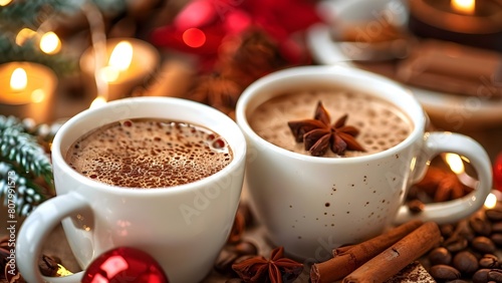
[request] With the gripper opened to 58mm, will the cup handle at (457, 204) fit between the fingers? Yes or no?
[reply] yes
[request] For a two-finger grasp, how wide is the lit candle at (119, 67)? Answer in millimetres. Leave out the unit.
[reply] 43
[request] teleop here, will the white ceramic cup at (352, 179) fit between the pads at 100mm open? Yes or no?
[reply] yes
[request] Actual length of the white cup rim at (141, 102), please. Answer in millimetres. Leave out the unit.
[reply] 79
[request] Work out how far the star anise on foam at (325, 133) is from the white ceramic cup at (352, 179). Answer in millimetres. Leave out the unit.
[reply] 29
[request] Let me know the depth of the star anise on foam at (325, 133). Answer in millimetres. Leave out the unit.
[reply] 462
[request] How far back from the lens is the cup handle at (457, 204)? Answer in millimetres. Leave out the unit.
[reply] 488
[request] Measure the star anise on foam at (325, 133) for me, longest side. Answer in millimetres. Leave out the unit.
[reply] 35
